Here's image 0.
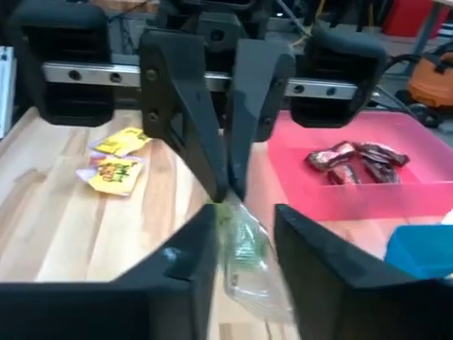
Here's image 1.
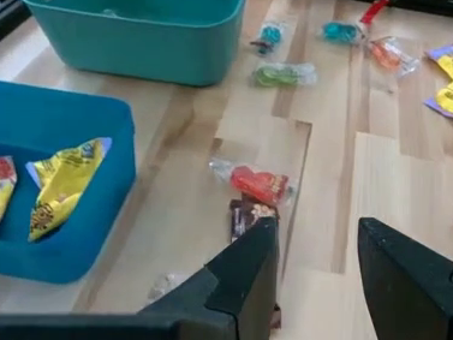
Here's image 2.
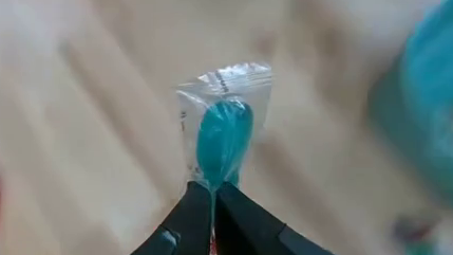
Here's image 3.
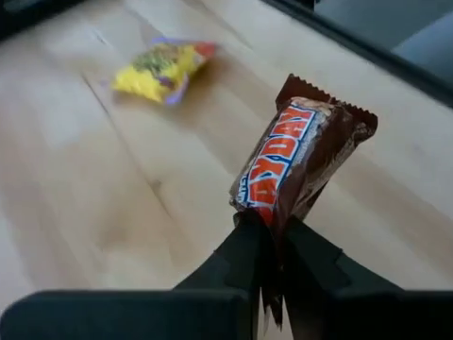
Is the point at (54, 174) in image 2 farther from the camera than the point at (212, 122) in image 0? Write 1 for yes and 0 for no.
1

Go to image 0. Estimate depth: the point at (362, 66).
17.7 centimetres

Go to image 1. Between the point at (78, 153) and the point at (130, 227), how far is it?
7.2 centimetres

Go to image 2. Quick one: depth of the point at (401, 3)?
26.9 centimetres

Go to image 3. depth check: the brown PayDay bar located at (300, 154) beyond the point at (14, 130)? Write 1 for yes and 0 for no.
0

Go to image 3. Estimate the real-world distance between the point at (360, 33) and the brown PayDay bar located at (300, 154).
20.6 centimetres

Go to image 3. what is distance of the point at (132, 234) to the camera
18.5 centimetres

